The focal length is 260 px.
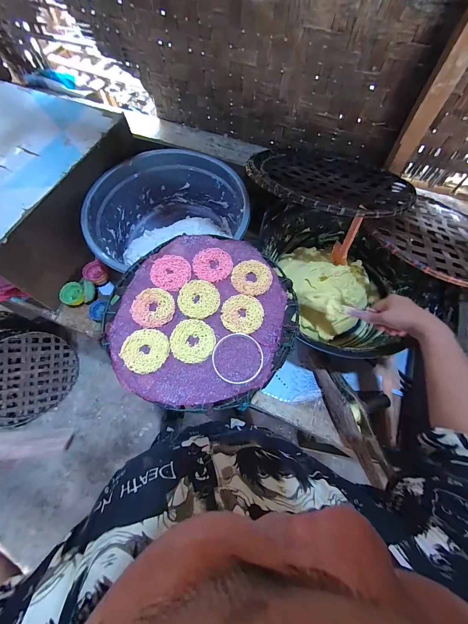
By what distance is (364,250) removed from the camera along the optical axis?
0.74m

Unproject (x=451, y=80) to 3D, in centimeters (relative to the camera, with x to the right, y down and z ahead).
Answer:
(41.8, -44.4, 48.4)

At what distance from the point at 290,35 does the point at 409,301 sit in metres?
0.66

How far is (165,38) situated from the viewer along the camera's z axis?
699mm

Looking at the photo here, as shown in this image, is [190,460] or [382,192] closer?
[190,460]

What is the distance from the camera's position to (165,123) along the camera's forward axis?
921mm

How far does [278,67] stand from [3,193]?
2.370 ft

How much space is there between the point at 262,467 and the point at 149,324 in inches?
11.95

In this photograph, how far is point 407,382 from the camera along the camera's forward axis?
635 millimetres

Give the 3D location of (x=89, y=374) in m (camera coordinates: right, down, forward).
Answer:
(-0.773, 0.332, 1.396)

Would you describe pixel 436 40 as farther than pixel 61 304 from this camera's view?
No

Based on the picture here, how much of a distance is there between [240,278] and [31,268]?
1.681 feet

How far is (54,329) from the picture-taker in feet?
4.42

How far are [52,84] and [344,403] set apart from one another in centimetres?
147.0

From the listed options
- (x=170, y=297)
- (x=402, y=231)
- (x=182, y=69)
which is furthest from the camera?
(x=182, y=69)

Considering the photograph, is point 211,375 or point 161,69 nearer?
point 211,375

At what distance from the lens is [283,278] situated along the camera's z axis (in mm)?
518

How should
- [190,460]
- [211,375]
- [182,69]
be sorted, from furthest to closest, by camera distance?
[182,69] > [211,375] > [190,460]

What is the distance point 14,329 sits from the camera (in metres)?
1.26

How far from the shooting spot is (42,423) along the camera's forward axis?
4.245 feet

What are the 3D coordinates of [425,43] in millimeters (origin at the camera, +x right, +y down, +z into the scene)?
(397, -554, 521)

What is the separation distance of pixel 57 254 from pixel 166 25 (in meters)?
0.67

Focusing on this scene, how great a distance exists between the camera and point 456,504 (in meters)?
0.22
